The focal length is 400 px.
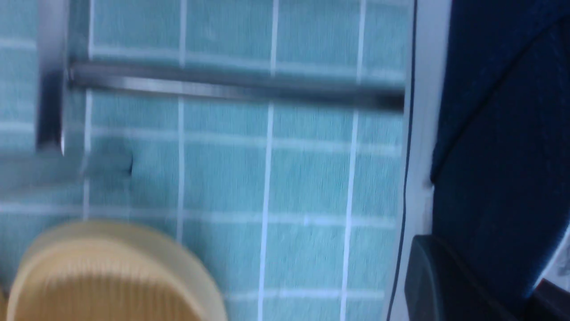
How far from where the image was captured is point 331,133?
0.752 ft

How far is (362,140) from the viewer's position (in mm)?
232

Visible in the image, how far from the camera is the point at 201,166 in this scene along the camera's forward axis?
0.219 meters

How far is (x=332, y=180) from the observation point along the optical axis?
0.754 ft

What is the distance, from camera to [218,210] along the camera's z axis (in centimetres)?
22.0

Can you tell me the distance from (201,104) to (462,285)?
0.541 feet

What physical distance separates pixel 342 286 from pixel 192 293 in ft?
0.282

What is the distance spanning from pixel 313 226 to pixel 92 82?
0.140 m

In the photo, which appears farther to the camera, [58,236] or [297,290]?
[297,290]

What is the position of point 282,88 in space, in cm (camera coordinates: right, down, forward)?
(-0.2, -4.3, 22.4)

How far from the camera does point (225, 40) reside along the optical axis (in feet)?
0.719

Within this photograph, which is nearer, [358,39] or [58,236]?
[58,236]

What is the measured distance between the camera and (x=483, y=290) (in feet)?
0.294

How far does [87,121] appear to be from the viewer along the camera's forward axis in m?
0.210

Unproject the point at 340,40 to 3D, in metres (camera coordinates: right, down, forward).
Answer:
(0.031, -0.071, 0.228)

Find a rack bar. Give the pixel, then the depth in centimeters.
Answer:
(222, 87), 21.9 centimeters

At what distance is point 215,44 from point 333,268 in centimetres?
14.1

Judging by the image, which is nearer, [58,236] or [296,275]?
[58,236]
